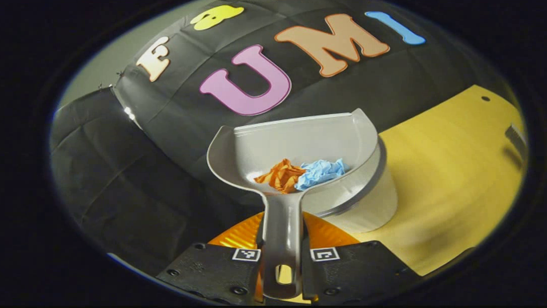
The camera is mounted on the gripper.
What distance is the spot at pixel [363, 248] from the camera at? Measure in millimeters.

Roughly 61 millimeters.

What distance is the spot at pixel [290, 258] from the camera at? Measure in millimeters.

Roughly 84 millimeters.

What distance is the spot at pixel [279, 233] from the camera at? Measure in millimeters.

Roughly 98 millimeters.

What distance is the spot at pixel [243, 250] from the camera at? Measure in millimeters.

Roughly 68 millimeters.

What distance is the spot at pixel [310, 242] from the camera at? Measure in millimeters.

Roughly 81 millimeters.

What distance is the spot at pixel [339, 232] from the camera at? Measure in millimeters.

Roughly 89 millimeters.

